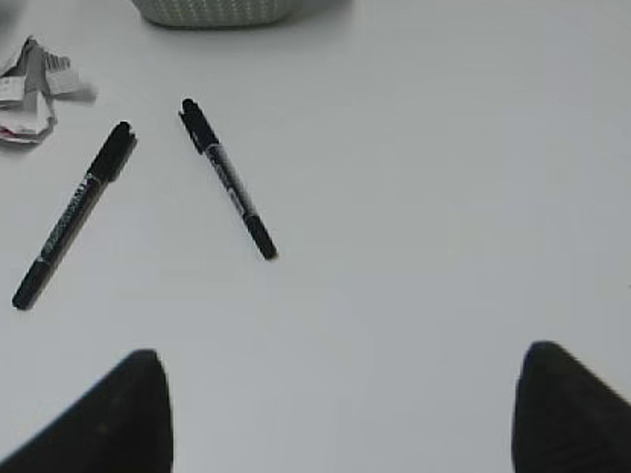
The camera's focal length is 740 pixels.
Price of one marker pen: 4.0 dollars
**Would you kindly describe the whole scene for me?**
Two black marker pens lie on a plain, pale surface, with some scrunched paper near the upper left. Part of a grey, textured object shows at the top edge. Two dark, blurry gripper fingers appear at the bottom corners.

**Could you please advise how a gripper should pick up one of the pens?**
Grip it gently across the middle of its barrel, with the fingers on either side of its length.

**In this picture, how far from the camera is the spot at pixel (301,457)?**
Approximately 34.2 centimetres.

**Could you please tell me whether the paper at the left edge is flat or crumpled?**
It is crumpled.

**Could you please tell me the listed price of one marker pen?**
4.0 dollars

